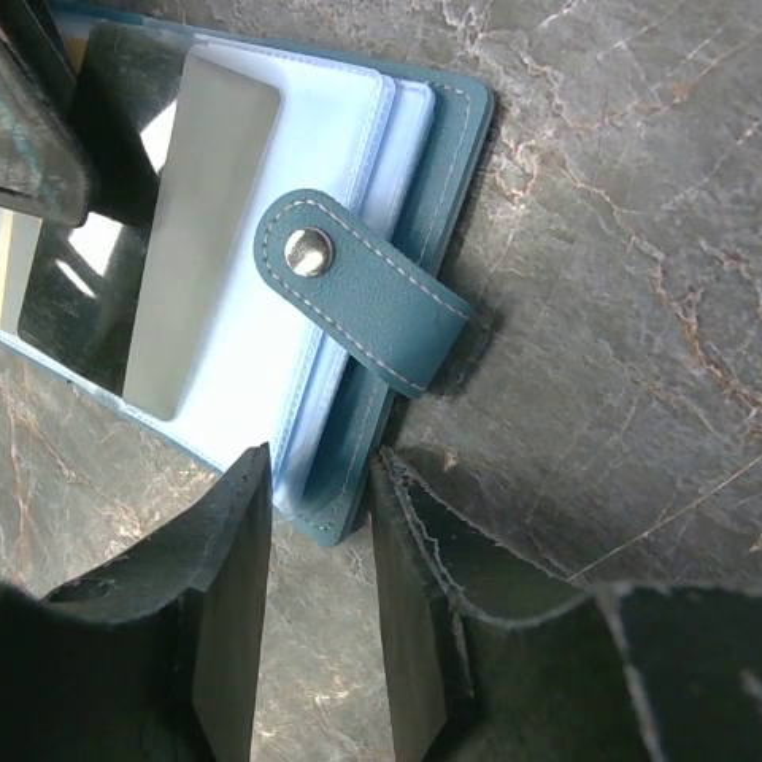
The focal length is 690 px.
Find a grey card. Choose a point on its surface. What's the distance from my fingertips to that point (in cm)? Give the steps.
Where the fingertips would meet: at (319, 460), depth: about 15.0 cm
Grey card: at (224, 102), depth: about 15.4 cm
Forward = object depth - fingertip depth = 15.4 - 15.0 = 0.4 cm
Right of the fingertips: about -2.1 cm
Down from the fingertips: about -8.0 cm
Straight-line distance = sqrt(forward^2 + right^2 + down^2) = sqrt(0.4^2 + (-2.1)^2 + (-8.0)^2) = 8.3 cm
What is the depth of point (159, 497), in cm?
19.4
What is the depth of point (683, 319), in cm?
12.0
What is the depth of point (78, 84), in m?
0.174
